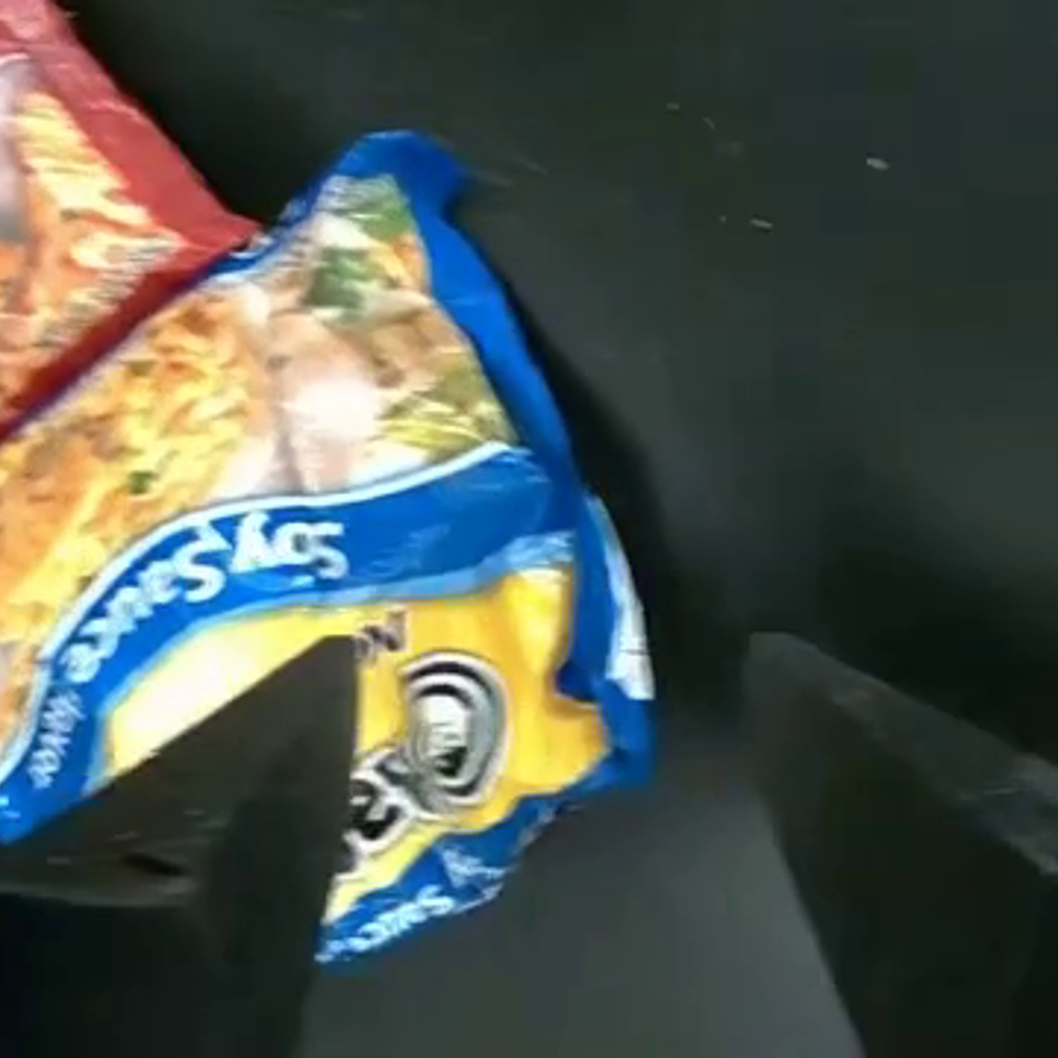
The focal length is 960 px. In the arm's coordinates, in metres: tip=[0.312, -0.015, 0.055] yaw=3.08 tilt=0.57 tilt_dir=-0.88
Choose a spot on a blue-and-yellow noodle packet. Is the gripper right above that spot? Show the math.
Blue-and-yellow noodle packet: at (292, 483)
Spot straight below the gripper: (633, 666)
Gap right in the picture ≈ -0.051 m
Gap up in the picture ≈ 0.026 m
Picture right, in the arm's axes = (cos(yaw), sin(yaw)) = (cos(3.08), sin(3.08)) = (-0.998, 0.062)
Picture up, in the arm's axes = (-sin(yaw), cos(yaw)) = (-0.062, -0.998)
Move = gap right * picture right + gap up * picture up = -0.051 * (-0.998, 0.062) + 0.026 * (-0.062, -0.998) = (0.049, -0.029) m
New position = tip + move = (0.312, -0.015) + (0.049, -0.029) = (0.361, -0.044) m
Distance to move = sqrt(0.049^2 + (-0.029)^2) = 0.057 m
Lined up (within 0.02 m)? 0.057 >= 0.02, so no
